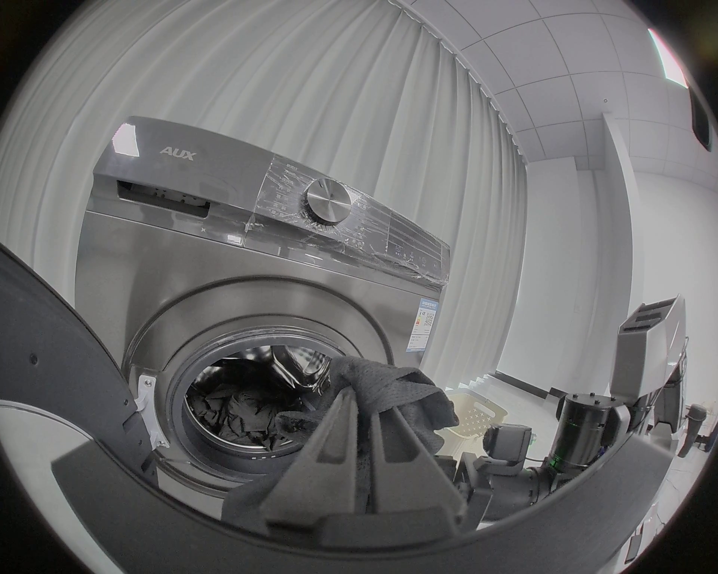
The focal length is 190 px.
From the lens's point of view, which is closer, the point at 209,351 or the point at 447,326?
the point at 209,351

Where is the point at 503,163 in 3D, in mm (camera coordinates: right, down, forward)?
(1377, -1172, 1373)

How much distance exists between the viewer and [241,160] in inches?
7.03

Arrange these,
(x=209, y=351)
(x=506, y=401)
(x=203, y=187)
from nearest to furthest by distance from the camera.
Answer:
1. (x=203, y=187)
2. (x=209, y=351)
3. (x=506, y=401)

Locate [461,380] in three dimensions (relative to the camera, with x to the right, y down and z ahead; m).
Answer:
(0.911, 0.843, 1.480)

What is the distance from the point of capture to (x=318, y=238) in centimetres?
23.9

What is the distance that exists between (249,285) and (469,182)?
1.439 meters

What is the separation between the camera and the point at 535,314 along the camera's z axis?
1.691 meters

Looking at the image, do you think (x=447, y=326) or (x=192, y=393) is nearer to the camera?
(x=192, y=393)

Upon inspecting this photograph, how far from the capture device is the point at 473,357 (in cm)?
150.4

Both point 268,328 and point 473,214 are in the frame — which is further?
point 473,214

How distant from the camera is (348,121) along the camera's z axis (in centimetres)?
67.2

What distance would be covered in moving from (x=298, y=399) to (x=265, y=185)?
588 millimetres

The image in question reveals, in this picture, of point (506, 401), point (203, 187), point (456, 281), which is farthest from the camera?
point (506, 401)

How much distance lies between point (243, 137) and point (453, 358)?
1750mm

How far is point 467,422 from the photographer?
2.405ft

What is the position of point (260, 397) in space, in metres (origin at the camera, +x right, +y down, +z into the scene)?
(-0.259, 0.296, 0.433)

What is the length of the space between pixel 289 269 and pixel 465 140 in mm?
1541

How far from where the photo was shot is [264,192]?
19.5cm

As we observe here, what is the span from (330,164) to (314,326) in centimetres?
67.7

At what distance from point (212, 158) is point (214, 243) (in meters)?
0.099

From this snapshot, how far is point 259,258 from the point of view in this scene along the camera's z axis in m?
0.210

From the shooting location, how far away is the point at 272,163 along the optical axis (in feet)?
0.658
